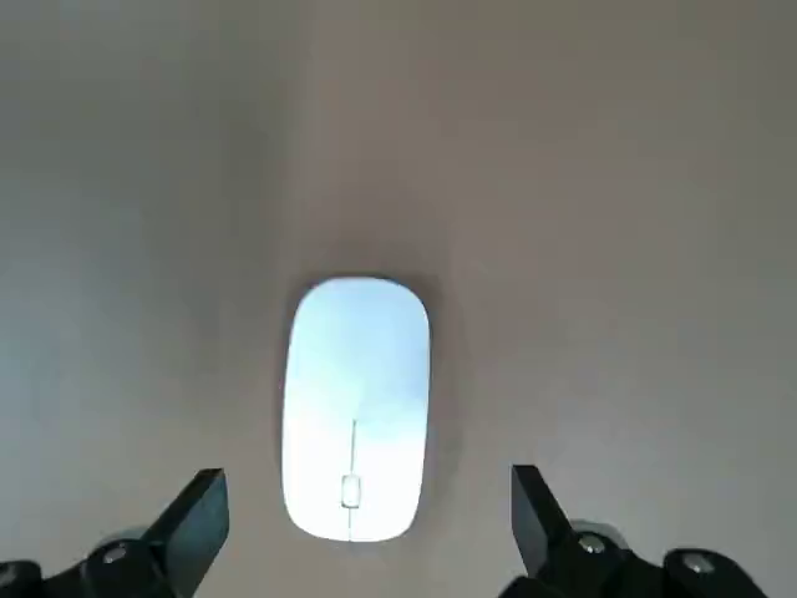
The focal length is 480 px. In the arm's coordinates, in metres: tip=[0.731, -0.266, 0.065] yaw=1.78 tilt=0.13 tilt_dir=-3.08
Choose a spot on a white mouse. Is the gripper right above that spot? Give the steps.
White mouse: at (358, 406)
Going straight down, the gripper lands at: (378, 434)
Gap right in the picture ≈ -0.008 m
Gap up in the picture ≈ 0.011 m
Picture right, in the arm's axes = (cos(yaw), sin(yaw)) = (cos(1.78), sin(1.78)) = (-0.208, 0.978)
Picture up, in the arm's axes = (-sin(yaw), cos(yaw)) = (-0.978, -0.208)
Move = gap right · picture right + gap up · picture up = -0.008 · (-0.208, 0.978) + 0.011 · (-0.978, -0.208) = (-0.009, -0.010) m
New position = tip + move = (0.731, -0.266) + (-0.009, -0.010) = (0.722, -0.276) m
Distance to move = √((-0.009)² + (-0.010)²) = 0.013 m
Lined up (within 0.02 m)? 0.013 < 0.02, so yes
